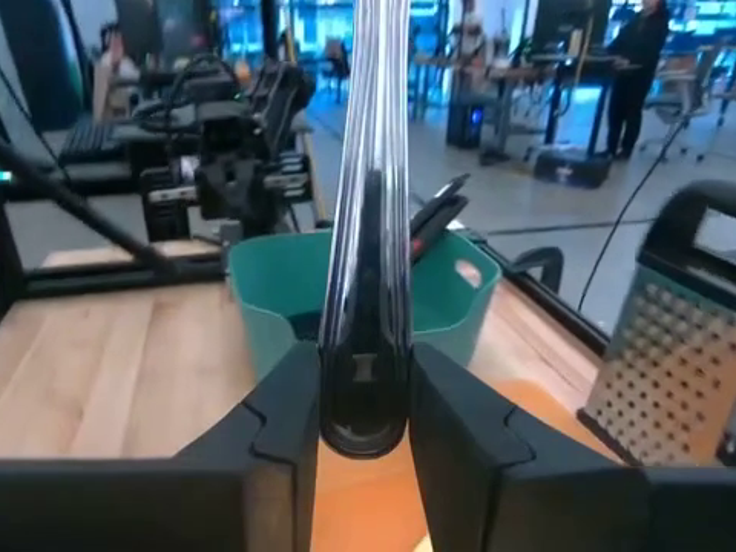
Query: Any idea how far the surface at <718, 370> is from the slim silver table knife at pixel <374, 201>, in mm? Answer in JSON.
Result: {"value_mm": 384}
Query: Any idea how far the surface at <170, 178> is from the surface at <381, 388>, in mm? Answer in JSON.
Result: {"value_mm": 505}
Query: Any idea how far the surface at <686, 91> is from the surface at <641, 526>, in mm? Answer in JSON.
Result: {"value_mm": 5770}
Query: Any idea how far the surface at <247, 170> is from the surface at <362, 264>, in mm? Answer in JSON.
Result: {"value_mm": 468}
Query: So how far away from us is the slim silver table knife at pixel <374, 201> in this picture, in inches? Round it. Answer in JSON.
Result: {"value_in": 4}
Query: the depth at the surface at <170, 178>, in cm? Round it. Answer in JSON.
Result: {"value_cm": 53}
